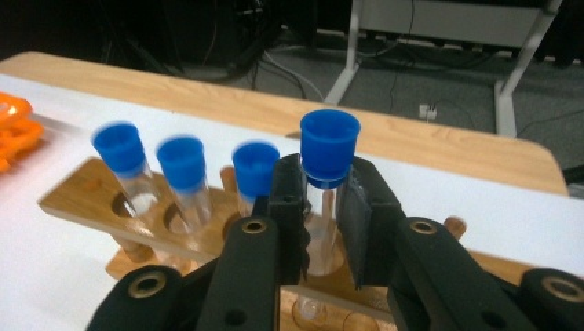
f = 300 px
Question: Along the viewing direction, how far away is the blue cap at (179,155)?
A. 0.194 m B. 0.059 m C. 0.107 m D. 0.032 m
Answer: C.

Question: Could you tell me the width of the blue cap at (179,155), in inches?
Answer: 0.6 in

